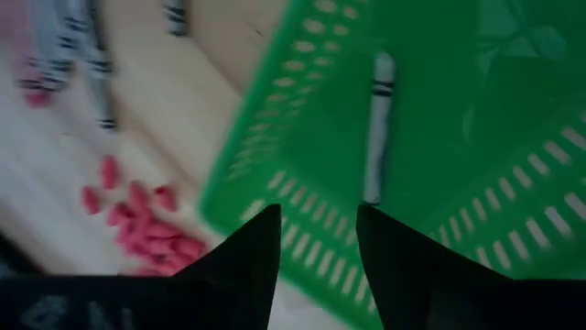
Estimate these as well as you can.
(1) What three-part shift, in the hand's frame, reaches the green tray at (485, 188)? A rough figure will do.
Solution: right 3 inches, up 0 inches, forward 1 inch
